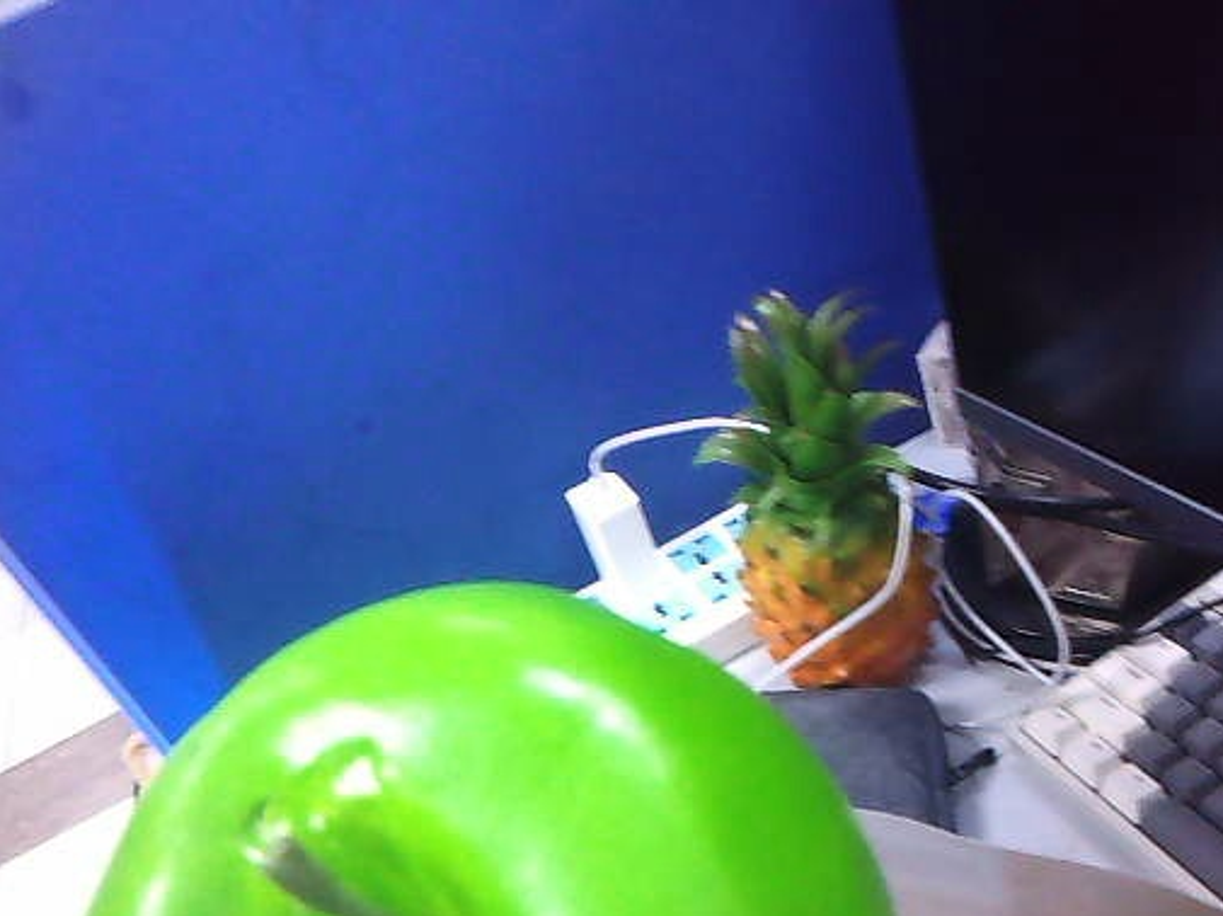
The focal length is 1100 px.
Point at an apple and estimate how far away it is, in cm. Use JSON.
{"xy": [492, 897], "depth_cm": 8.3}
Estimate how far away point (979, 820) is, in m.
0.524
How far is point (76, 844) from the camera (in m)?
2.037
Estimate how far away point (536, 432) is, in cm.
67.8
